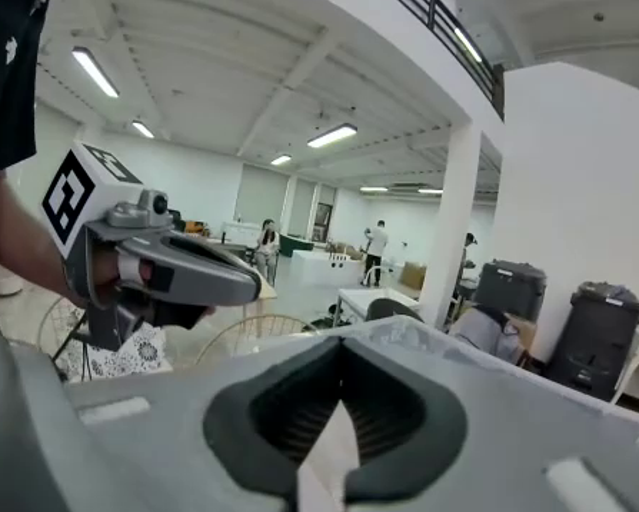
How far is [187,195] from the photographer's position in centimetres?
512.9

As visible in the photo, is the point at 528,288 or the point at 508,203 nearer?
the point at 528,288

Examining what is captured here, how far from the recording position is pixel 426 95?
1.400 metres

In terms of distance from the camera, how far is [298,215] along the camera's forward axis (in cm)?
590.2

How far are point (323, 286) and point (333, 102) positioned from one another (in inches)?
134.67

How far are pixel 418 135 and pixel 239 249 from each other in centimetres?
321.1

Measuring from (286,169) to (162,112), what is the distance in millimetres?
3197

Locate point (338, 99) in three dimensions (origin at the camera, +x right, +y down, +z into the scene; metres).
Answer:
(0.194, -1.891, 2.209)

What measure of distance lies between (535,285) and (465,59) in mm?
2576

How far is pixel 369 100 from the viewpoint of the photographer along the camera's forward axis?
6.841 feet

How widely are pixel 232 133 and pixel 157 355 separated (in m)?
4.507

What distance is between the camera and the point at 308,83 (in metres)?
1.976

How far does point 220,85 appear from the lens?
213.8cm

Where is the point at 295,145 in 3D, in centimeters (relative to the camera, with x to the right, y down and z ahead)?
(-55.7, -236.7, 427.0)

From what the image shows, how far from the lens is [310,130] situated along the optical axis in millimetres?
3358

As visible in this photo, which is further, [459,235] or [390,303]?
[459,235]

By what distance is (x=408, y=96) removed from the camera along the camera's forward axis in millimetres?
1795

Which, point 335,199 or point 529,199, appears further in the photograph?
point 335,199

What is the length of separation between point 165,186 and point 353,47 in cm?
557.6

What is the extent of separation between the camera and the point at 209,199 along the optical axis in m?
5.370

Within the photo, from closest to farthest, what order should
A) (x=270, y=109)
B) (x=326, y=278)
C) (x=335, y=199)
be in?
(x=270, y=109)
(x=326, y=278)
(x=335, y=199)

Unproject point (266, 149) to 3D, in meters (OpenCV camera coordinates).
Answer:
(-1.315, -2.534, 4.774)

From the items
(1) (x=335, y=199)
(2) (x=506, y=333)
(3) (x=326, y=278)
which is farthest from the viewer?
(1) (x=335, y=199)
